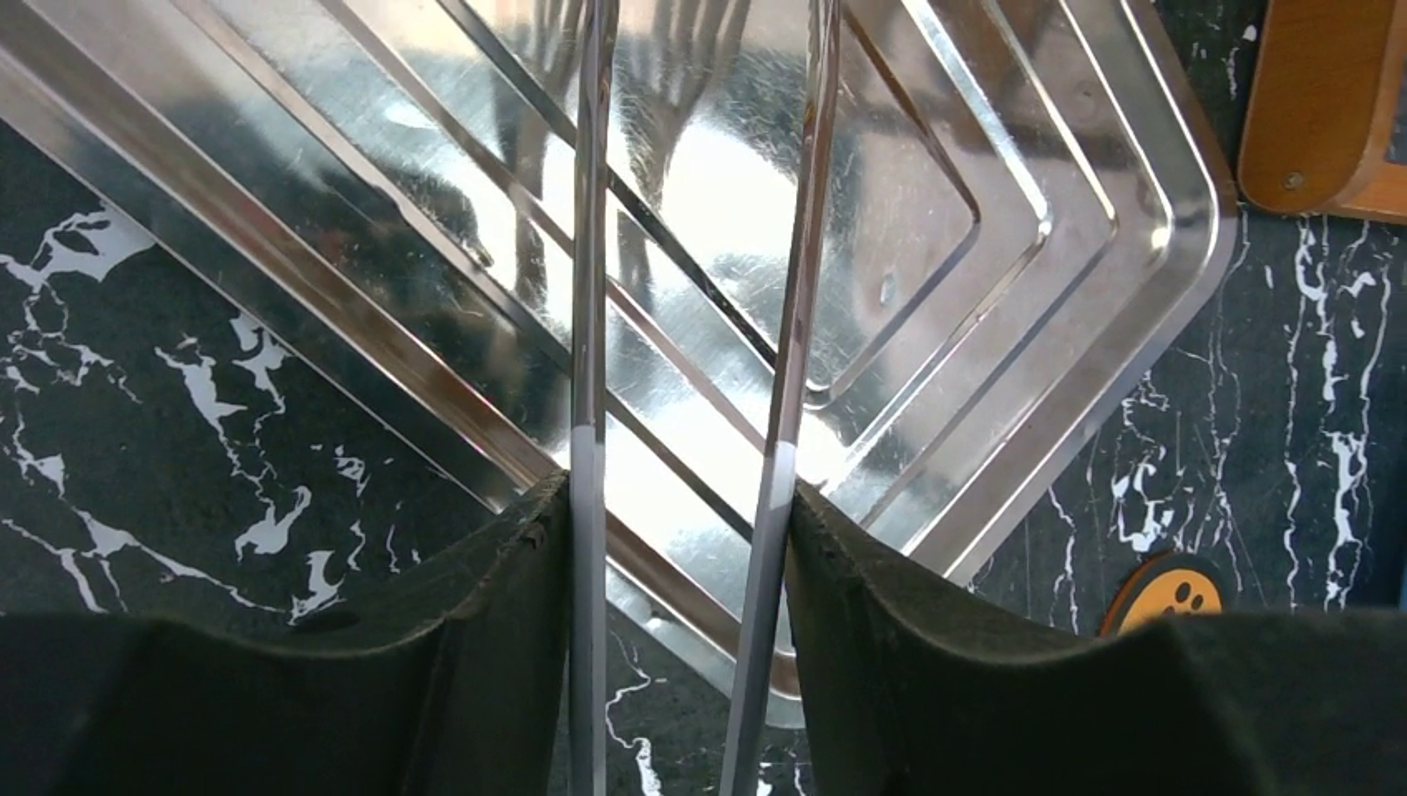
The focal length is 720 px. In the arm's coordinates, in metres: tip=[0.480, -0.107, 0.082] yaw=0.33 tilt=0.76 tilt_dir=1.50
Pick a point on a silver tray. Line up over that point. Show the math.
Silver tray: pixel (1031, 201)
Spot straight below the gripper: (604, 427)
Gap right in the image ≈ 0.150 m
Gap up in the image ≈ 0.069 m
Image right, in the arm's axes = (cos(yaw), sin(yaw)) = (cos(0.33), sin(0.33)) = (0.946, 0.324)
Image up, in the arm's axes = (-sin(yaw), cos(yaw)) = (-0.324, 0.946)
Move = gap right × image right + gap up × image up = 0.150 × (0.946, 0.324) + 0.069 × (-0.324, 0.946) = (0.120, 0.114) m
Goal = tip + move = (0.480, -0.107) + (0.120, 0.114) = (0.600, 0.007) m
Length of the move = √(0.120² + 0.114²) = 0.166 m
Lined up before the move (within 0.02 m)? 0.166 ≥ 0.02, so no
